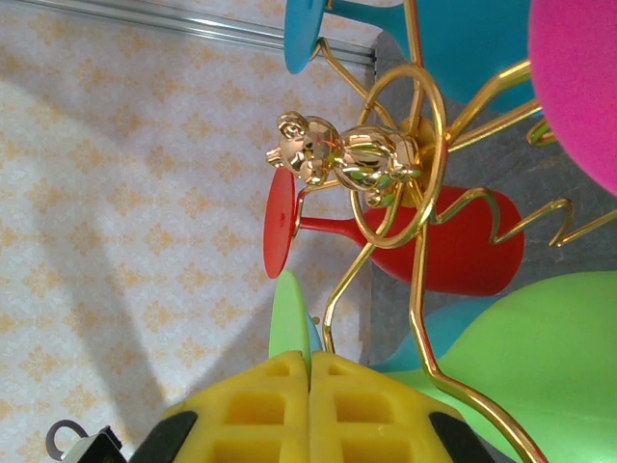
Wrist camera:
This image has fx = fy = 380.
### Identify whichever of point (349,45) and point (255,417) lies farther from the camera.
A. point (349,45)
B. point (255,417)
A. point (349,45)

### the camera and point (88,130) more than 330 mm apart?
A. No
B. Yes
B. Yes

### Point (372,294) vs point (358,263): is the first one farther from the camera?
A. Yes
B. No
A. Yes

